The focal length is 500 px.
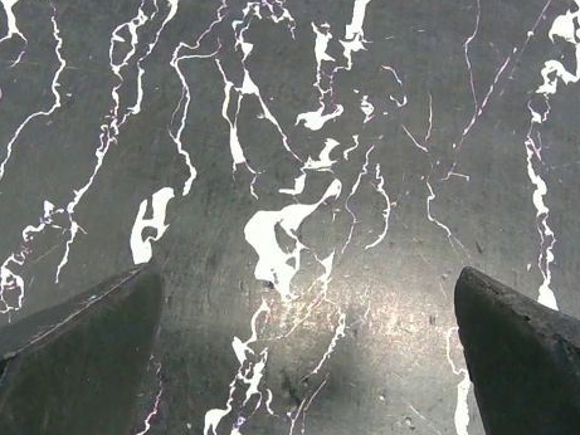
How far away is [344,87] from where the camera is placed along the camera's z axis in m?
0.235

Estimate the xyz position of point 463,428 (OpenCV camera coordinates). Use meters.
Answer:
(0.072, 0.088, 0.201)

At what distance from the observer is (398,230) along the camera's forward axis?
0.720ft

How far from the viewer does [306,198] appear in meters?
0.219

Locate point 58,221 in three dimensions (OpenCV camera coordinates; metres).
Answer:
(-0.095, 0.002, 0.206)

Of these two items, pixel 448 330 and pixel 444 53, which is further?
pixel 444 53

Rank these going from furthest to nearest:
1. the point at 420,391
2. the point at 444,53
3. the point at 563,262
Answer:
the point at 444,53 → the point at 563,262 → the point at 420,391

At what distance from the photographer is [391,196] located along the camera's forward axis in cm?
22.3

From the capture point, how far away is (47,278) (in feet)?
0.656

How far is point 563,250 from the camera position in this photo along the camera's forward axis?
0.225 m

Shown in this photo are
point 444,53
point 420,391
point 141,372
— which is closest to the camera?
point 141,372

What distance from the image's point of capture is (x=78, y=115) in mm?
218

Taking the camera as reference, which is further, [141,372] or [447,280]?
[447,280]

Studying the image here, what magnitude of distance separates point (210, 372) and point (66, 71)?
0.147m

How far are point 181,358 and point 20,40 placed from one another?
0.159 meters

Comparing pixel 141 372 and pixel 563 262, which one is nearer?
pixel 141 372

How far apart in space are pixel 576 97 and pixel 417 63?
0.087 meters

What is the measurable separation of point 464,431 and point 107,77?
0.218 metres

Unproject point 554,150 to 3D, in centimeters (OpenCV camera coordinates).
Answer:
(13.2, -3.3, 23.9)

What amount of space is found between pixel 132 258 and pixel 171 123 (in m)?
0.062

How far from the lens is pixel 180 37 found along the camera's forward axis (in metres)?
0.233

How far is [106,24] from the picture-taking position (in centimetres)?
23.1

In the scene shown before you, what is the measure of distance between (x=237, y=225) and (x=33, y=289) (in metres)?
0.084
